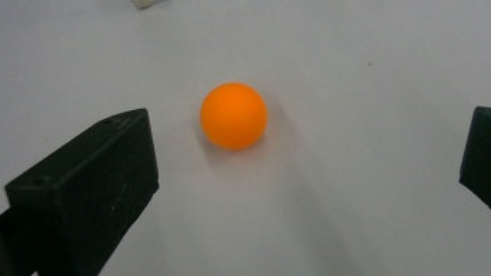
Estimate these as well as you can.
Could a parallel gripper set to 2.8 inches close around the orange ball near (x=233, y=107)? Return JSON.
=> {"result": true}
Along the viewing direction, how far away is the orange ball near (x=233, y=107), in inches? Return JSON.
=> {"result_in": 6.8}
